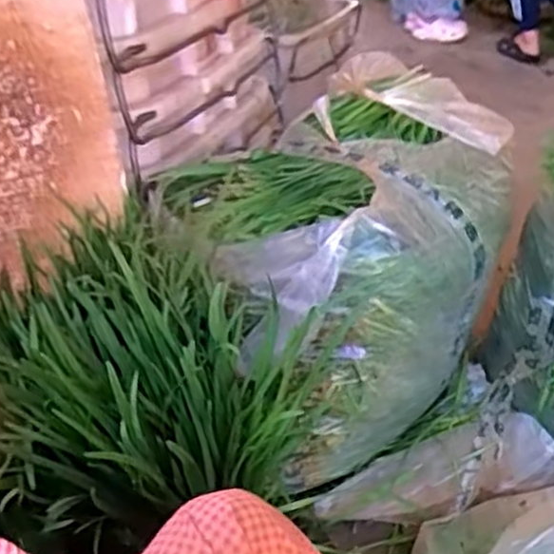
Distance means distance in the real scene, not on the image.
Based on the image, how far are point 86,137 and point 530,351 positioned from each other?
57.2 centimetres

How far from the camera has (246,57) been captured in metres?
1.156

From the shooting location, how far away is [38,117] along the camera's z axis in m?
0.737

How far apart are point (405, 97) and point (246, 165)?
245 mm

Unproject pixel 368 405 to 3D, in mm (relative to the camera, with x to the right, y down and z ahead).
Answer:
(117, 163, 871)

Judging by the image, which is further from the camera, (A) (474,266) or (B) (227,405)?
(A) (474,266)

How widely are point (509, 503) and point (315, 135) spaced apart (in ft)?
1.814

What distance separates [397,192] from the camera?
0.881 m

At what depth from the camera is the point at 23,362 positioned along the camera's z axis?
648mm

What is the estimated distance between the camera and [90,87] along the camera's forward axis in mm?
794

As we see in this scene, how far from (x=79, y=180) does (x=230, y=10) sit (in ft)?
1.390

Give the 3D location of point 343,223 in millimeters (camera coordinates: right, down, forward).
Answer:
(74, -52, 758)

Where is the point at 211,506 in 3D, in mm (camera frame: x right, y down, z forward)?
(-47, 171, 512)

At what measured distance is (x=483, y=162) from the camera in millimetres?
973

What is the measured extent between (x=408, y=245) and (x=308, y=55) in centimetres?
108.4

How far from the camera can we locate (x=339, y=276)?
778 millimetres

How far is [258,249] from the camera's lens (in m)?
0.797

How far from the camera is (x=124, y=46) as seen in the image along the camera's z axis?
886mm

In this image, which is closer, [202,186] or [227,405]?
[227,405]

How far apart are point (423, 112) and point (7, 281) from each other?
55.2cm
